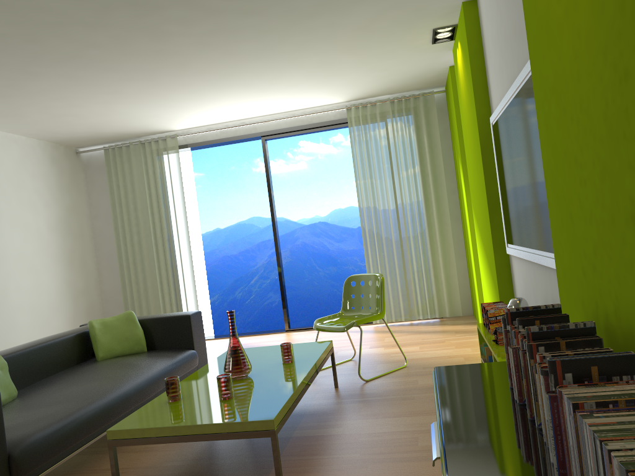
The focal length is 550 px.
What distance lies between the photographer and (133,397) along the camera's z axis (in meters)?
3.40

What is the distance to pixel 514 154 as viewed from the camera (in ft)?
9.97

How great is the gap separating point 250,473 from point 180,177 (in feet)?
15.4

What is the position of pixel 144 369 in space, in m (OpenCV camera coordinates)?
(-1.18, 0.90, 3.77)

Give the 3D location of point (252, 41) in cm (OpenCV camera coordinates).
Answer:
(-49, -148, 413)

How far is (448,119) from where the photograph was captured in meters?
6.34

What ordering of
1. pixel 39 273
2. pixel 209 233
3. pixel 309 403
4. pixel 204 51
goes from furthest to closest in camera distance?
pixel 209 233, pixel 39 273, pixel 204 51, pixel 309 403

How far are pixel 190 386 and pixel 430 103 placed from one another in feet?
14.4

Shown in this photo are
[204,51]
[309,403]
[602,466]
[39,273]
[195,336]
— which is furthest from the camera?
[39,273]

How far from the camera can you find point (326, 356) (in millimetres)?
3747

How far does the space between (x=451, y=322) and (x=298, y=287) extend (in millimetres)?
7168

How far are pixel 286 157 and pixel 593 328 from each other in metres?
11.9

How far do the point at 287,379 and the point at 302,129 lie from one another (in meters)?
4.13

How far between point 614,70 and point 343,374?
11.4ft

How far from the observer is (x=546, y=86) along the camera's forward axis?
1928 mm

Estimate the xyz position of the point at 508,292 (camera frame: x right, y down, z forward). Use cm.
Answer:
(135, 38, 387)

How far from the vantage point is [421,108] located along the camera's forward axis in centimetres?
626

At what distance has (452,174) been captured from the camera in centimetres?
634

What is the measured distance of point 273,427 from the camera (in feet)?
7.88

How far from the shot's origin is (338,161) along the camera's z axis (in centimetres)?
1282

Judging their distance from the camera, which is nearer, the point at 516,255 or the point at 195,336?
the point at 516,255

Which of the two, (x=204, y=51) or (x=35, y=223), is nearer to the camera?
(x=204, y=51)

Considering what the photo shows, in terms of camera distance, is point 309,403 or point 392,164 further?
point 392,164
